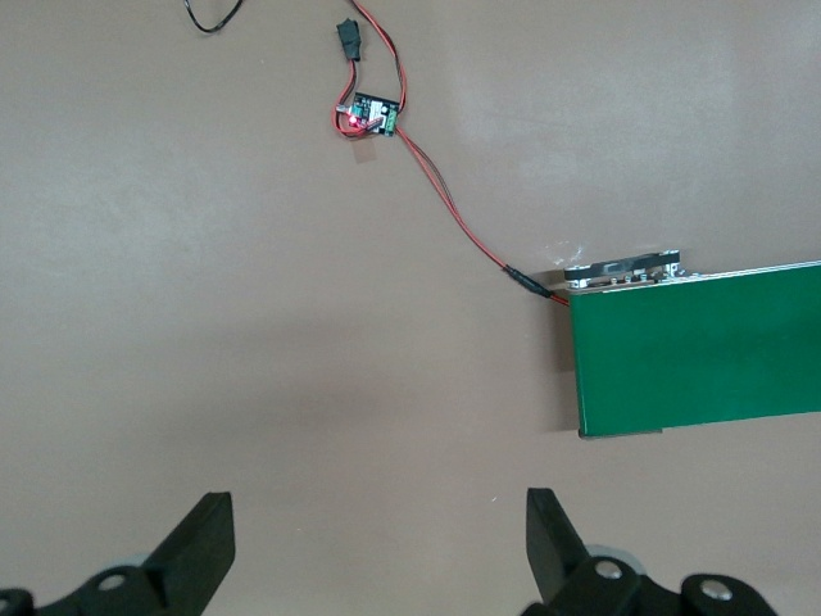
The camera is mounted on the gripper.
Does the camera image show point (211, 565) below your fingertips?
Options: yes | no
yes
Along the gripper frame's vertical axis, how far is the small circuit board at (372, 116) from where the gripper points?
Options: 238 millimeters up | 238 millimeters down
238 millimeters up
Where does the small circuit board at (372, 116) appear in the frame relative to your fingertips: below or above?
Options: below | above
above
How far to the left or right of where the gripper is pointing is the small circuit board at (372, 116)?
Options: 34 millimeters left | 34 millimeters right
34 millimeters left
